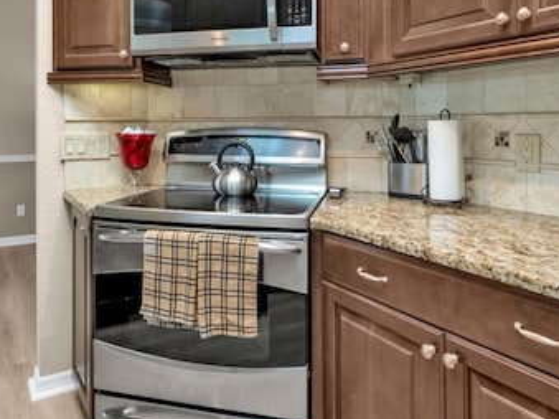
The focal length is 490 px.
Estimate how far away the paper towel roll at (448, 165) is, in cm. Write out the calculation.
Edge pixels: (444, 118), (446, 203)
Actual size ≈ 29.3 cm
Apparent size = √((446 - 444)² + (203 - 118)²) = 85 px
Distance from the camera = focal length × actual size / apparent size = 490 × 29.3 / 85 = 168.9 cm
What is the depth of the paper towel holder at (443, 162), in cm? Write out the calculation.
Edge pixels: (446, 109), (445, 203)
Actual size ≈ 33.6 cm
Apparent size = √((446 - 445)² + (203 - 109)²) = 94 px
Distance from the camera = focal length × actual size / apparent size = 490 × 33.6 / 94 = 175.1 cm
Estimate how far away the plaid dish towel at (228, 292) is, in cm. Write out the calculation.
Edge pixels: (229, 233), (227, 336)
Actual size ≈ 32.4 cm
Apparent size = √((229 - 227)² + (336 - 233)²) = 103 px
Distance from the camera = focal length × actual size / apparent size = 490 × 32.4 / 103 = 154.1 cm
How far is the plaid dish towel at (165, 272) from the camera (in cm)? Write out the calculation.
Edge pixels: (171, 229), (167, 327)
Actual size ≈ 31.7 cm
Apparent size = √((171 - 167)² + (327 - 229)²) = 98 px
Distance from the camera = focal length × actual size / apparent size = 490 × 31.7 / 98 = 158.5 cm
